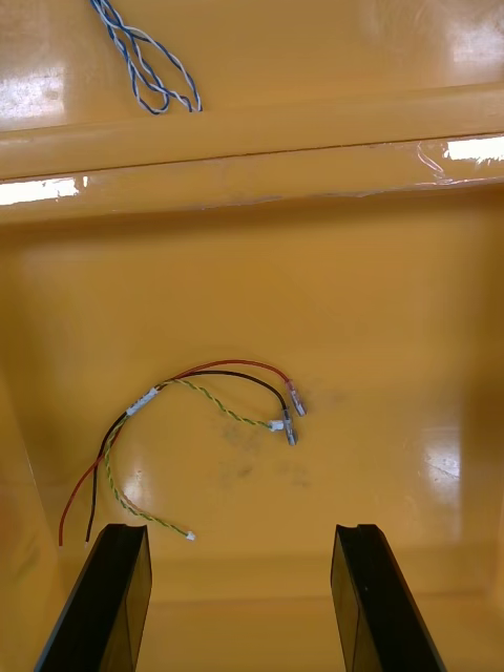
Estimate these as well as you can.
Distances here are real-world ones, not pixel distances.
Straight-line distance, the spot at <78, 343> to the spot at <45, 555>: 15.4 cm.
Behind the spot at <294, 176>, at a greater camera distance, sits the spot at <45, 555>, by 13.2 cm.
Measured from the camera, the spot at <279, 272> is 22.0 cm away.
The camera is separated from the spot at <236, 375> by 23.6 cm.
